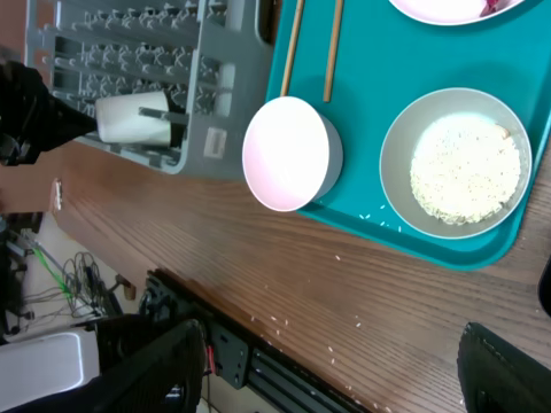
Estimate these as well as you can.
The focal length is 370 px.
If someone said the camera shows the rice on the gripper's right, would you disagree or agree?
agree
Would shifting the gripper to the right, as the camera sees it, shrink its sideways misalignment with the rice?
yes
